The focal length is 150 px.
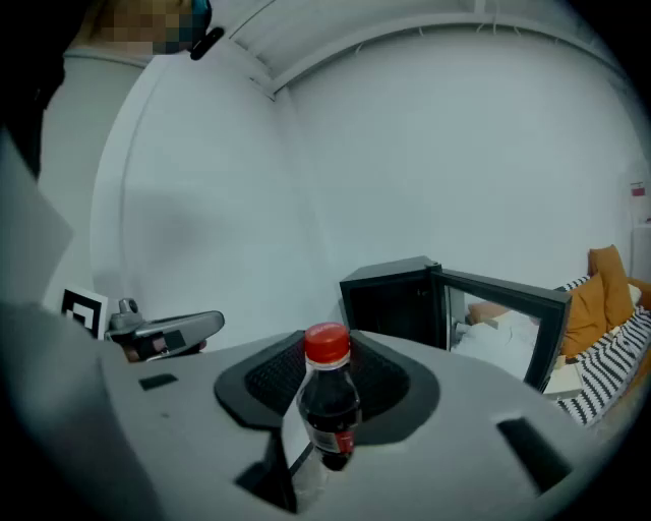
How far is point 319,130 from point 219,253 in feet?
3.285

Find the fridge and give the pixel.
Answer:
[398, 300]

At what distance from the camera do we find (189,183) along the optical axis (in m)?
0.423

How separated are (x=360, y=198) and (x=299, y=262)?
20.69 inches

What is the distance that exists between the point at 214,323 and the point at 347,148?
3.441 ft

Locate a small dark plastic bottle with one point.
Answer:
(329,402)

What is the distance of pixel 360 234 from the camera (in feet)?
2.861

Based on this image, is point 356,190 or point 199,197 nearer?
point 199,197

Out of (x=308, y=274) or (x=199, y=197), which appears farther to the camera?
(x=308, y=274)

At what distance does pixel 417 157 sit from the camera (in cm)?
67.9

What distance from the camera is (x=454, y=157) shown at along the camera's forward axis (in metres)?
0.592

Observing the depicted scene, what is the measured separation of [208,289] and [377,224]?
846 mm

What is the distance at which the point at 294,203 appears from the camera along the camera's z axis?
98.9 cm

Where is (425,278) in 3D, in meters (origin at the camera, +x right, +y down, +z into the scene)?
(0.340, 0.072, 0.471)

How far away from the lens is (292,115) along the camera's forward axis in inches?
36.47

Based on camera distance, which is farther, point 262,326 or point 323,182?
point 323,182

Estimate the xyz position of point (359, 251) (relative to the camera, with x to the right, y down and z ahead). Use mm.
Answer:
(194, -32, 886)

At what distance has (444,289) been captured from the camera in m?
0.397

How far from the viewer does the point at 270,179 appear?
825 mm
